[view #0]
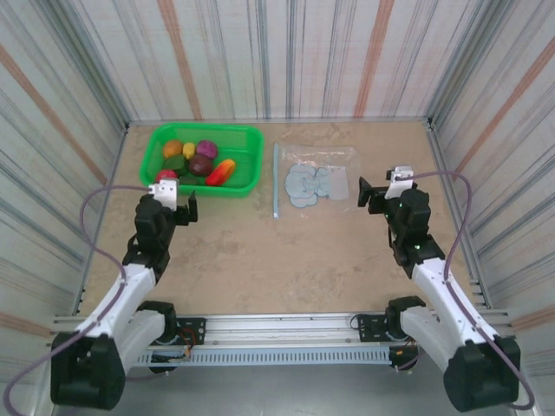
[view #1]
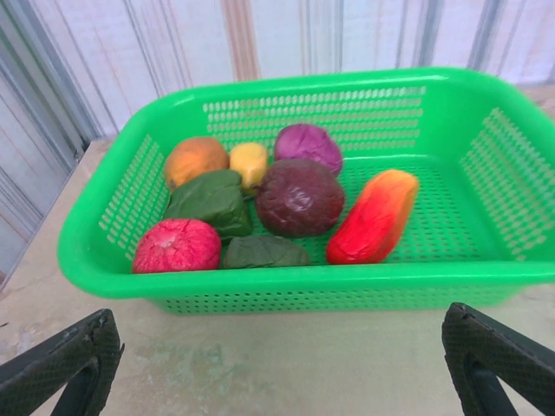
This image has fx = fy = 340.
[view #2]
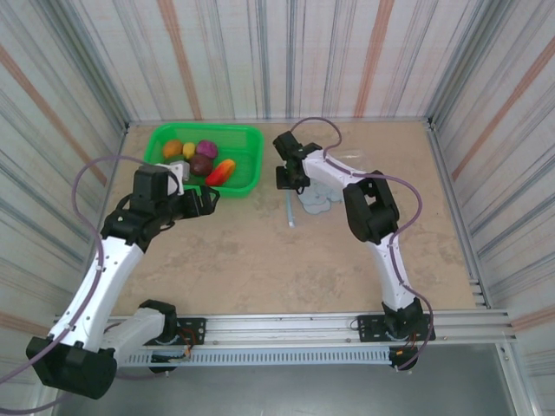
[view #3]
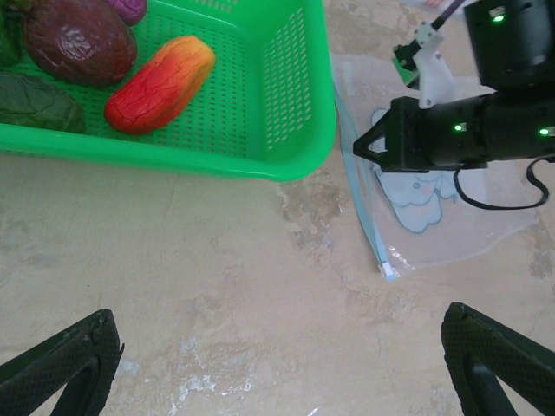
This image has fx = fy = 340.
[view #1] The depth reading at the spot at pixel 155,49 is 478 millimetres.
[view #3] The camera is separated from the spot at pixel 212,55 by 326 millimetres.
